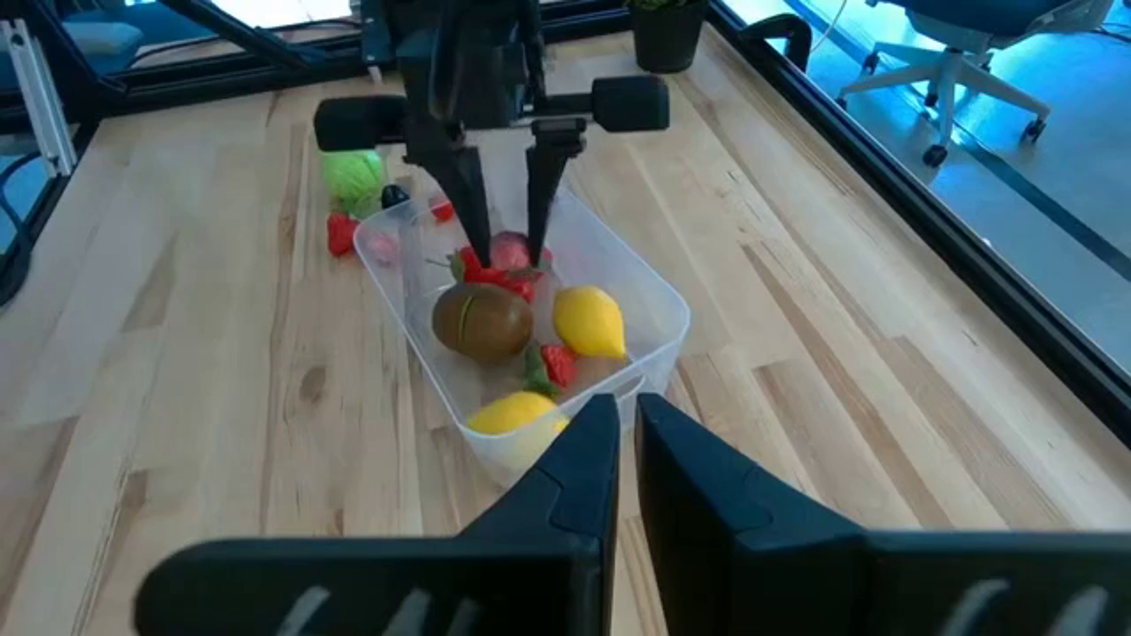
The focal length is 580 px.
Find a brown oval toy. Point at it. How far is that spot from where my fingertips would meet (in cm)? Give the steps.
Where the fingertips would meet: at (632, 415), depth ≈ 10.9 cm
Brown oval toy: at (481, 317), depth ≈ 35.5 cm
Forward = object depth − fingertip depth = 35.5 − 10.9 = 24.6 cm
Right of the fingertips ≈ -6.9 cm
Down from the fingertips ≈ -1.9 cm
Straight-line distance = √(forward² + right² + down²) = √(24.6² + (-6.9)² + (-1.9)²) = 25.6 cm
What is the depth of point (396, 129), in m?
0.324
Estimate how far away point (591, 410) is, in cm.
9.6
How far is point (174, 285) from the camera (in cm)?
46.2
